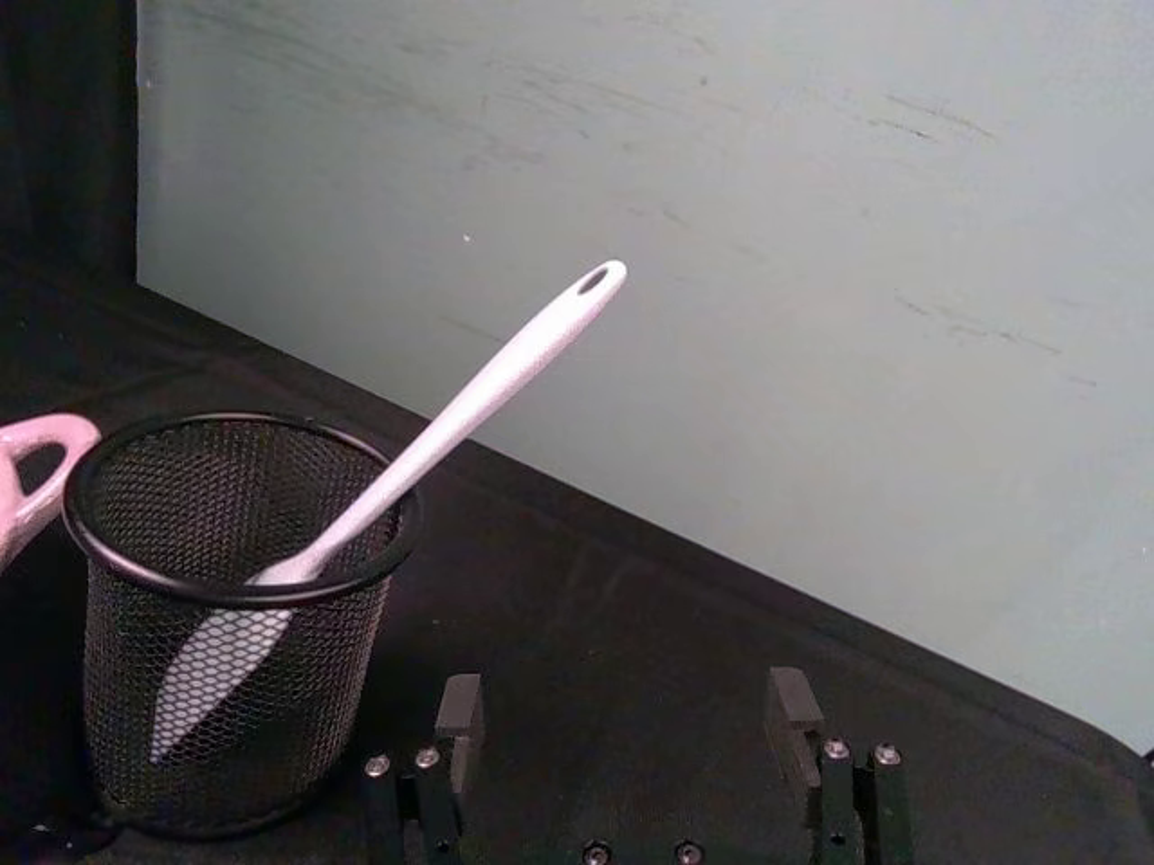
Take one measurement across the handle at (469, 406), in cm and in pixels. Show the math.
True size: about 13.2 cm
Edge pixels: (308, 557), (622, 264)
Apparent size = sqrt((622 - 308)^2 + (557 - 264)^2) = 429 px
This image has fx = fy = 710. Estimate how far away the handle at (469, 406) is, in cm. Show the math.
Distance = focal length * true size / apparent size = 710 * 13.2 / 429 = 21.8 cm
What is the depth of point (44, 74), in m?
0.720
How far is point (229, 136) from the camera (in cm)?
77.4
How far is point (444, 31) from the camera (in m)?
0.666
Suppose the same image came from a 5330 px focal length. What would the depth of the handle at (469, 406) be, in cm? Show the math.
Distance = focal length * true size / apparent size = 5330 * 13.2 / 429 = 164.0 cm
